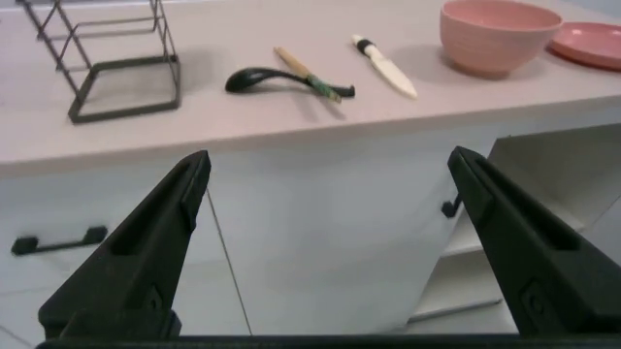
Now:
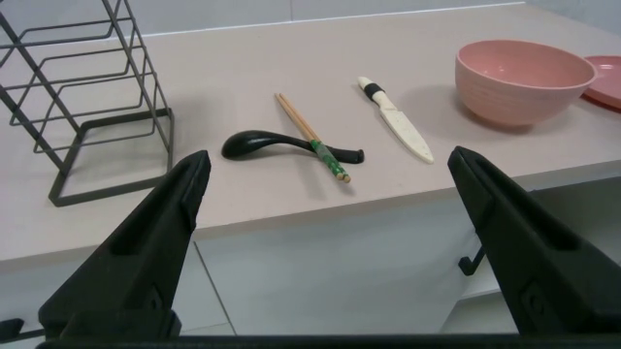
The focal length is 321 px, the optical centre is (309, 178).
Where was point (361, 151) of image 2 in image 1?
[352, 87]
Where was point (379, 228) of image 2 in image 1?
[368, 158]
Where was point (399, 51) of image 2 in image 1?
[391, 20]
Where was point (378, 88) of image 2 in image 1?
[370, 43]
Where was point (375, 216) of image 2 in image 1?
[364, 144]
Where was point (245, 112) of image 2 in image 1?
[247, 61]
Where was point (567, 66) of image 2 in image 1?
[541, 21]
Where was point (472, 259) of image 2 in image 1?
[453, 202]
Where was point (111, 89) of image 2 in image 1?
[119, 42]
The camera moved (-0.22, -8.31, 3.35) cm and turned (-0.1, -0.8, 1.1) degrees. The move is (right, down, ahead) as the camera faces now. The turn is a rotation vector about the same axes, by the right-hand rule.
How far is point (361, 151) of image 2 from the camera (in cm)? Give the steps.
Same point in image 1: (352, 87)
Lens distortion: small
Without the rotation = (352, 87) rotated by (0.1, 0.8, -1.1) degrees = (355, 85)
Shift in y = 85 - 151 = -66 px
Pixels from centre = 85 - 178 = -93 px
Depth = (focal length * move down - pixels from centre * move ahead) / shift = (321 * (-8.31) - (-93) * 3.35) / (-66) = (-2667.51 - (-311.55)) / (-66) = -2355.96 / (-66) = 35.7 cm
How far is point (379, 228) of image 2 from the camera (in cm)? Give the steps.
Same point in image 1: (368, 158)
Lens distortion: small
Without the rotation = (368, 158) rotated by (0.1, 0.8, -1.1) degrees = (372, 156)
Shift in y = 156 - 228 = -72 px
Pixels from centre = 156 - 178 = -22 px
Depth = (focal length * move down - pixels from centre * move ahead) / shift = (321 * (-8.31) - (-22) * 3.35) / (-72) = (-2667.51 - (-73.7)) / (-72) = -2593.81 / (-72) = 36.0 cm
